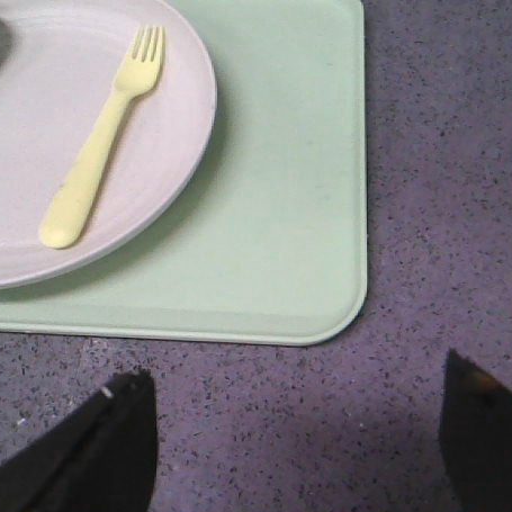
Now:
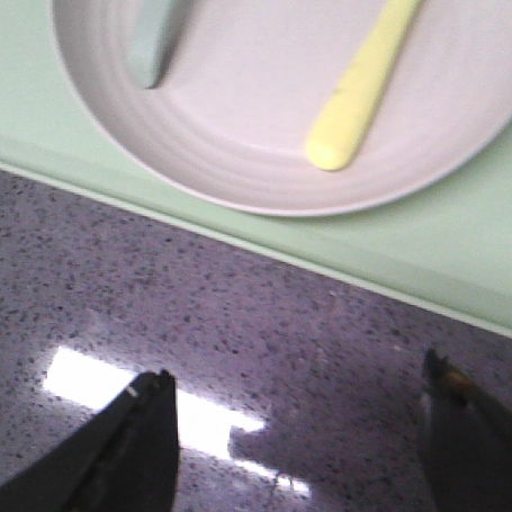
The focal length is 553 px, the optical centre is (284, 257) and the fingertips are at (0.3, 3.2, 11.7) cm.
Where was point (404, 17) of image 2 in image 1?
[115, 123]
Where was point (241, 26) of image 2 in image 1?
out of view
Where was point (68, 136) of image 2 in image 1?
out of view
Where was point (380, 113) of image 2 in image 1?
[103, 197]
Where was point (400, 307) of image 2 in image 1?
[139, 346]
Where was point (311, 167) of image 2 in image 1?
[46, 249]
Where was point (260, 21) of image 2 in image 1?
out of view
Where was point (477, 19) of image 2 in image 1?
[174, 118]
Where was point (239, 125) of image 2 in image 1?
out of view
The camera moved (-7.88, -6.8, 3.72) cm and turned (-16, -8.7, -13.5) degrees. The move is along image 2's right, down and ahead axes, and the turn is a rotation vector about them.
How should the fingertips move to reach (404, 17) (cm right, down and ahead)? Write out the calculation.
In image 1: (115, 123)
Lens distortion: small
Without the rotation = (115, 123) rotated by (16, 8.7, 13.5) degrees = (246, -80)
Disparity in x = 246 - 404 = -158 px
Pixels from centre = 246 - 284 = -38 px
Depth = (focal length × move right - pixels from centre × move ahead) / disparity = (553 × (-7.88) - (-38) × 3.72) / (-158) = (-4357.64 - (-141.36)) / (-158) = -4216.28 / (-158) = 26.7 cm
Right of the camera = (x - centre x) × depth / focal length = (404 - 284) × 26.7 / 553 = 5.8 cm
Down from the camera = (y - centre y) × depth / focal length = (17 - 257) × 26.7 / 553 = -11.6 cm
Offset = (right, down, depth) - fingertips = (5.8, -11.6, 26.7) - (0.3, 3.2, 11.7) = (5.5, -14.8, 15.0) cm
Would closing now pinch that exact spot? no
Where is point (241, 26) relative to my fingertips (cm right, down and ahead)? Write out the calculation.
In image 1: out of view, so can't triangulate
Depth by eye ≈ 27.4 cm
Right of the camera = (x - centre x) × depth / focal length = (241 - 284) × 27.4 / 553 = -2.1 cm
Down from the camera = (y - centre y) × depth / focal length = (26 - 257) × 27.4 / 553 = -11.4 cm
Offset = (right, down, depth) - fingertips = (-2.1, -11.4, 27.4) - (0.3, 3.2, 11.7) = (-2.4, -14.6, 15.7) cm
Would closing now pinch that exact spot? no
